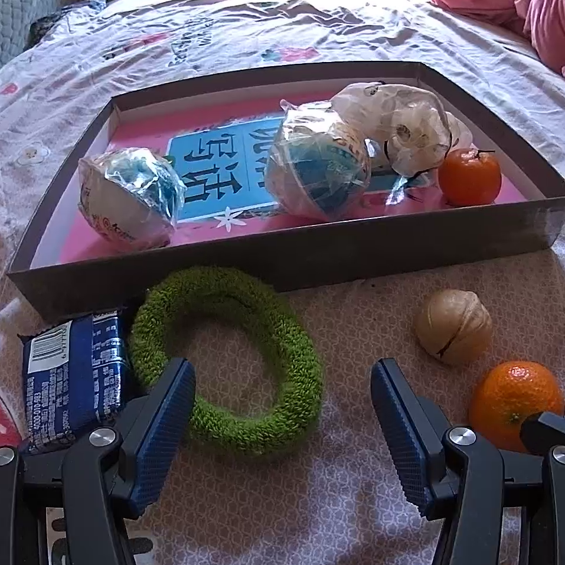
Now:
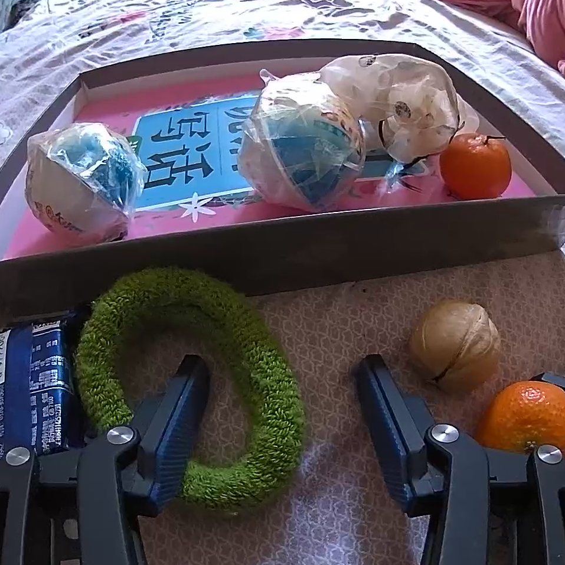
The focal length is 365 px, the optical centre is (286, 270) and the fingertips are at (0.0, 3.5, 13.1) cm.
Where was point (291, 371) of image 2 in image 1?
[313, 343]
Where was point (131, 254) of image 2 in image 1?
[174, 258]
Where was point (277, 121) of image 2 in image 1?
[297, 147]
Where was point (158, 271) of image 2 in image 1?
[201, 268]
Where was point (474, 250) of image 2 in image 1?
[469, 249]
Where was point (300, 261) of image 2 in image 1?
[318, 261]
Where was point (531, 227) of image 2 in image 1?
[519, 228]
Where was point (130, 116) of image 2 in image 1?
[163, 137]
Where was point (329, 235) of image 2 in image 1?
[342, 240]
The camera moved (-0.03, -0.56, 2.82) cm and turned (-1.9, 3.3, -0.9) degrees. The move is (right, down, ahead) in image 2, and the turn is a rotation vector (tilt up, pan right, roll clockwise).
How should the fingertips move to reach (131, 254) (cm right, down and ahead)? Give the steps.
Same point in image 1: (174, 258)
Lens distortion: too large to triangulate
Estimated depth ≈ 11.1 cm
Right of the camera ≈ -5.1 cm
Down from the camera ≈ -0.5 cm
From the fingertips = (right, down, depth) - fingertips = (-5.1, -0.5, 11.1) - (0.0, 3.5, 13.1) = (-5.1, -4.0, -2.0) cm
Between the fingers? no
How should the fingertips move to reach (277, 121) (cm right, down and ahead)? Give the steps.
Same point in image 1: (297, 147)
Lens distortion: too large to triangulate
Estimated depth ≈ 12.4 cm
Right of the camera ≈ -0.3 cm
Down from the camera ≈ -5.4 cm
From the fingertips = (right, down, depth) - fingertips = (-0.3, -5.4, 12.4) - (0.0, 3.5, 13.1) = (-0.3, -8.9, -0.7) cm
Between the fingers? no
